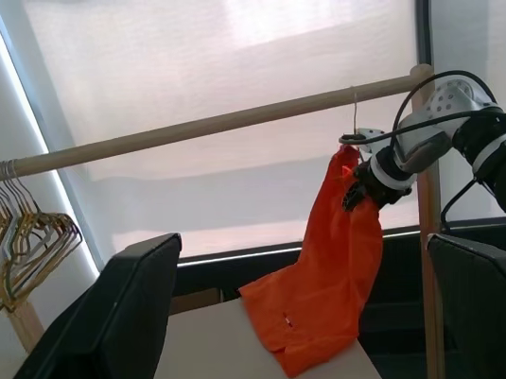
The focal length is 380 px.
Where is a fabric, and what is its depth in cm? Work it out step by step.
Location: (303, 307)
Edge pixels: (271, 351), (374, 204)
Apparent size = √((374 - 271)² + (351 - 204)²) = 179 px
Physical size ≈ 26.5 cm
Depth = focal length × physical size / apparent size = 380 × 26.5 / 179 = 56.3 cm
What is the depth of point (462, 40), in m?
0.932
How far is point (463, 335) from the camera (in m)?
0.090
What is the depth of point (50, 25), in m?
0.994
